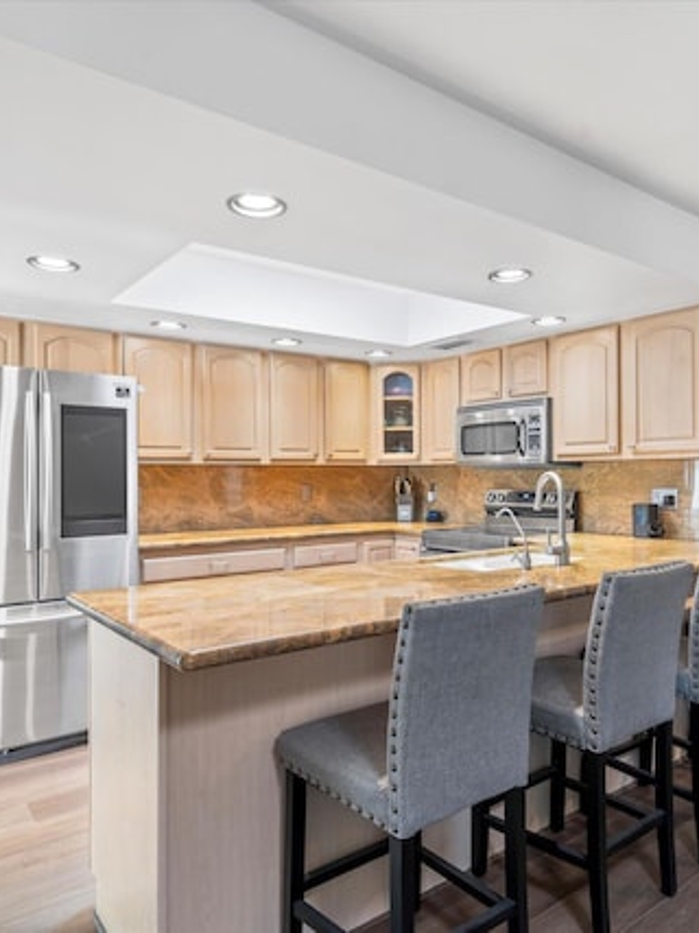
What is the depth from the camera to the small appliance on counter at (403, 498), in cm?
557.4
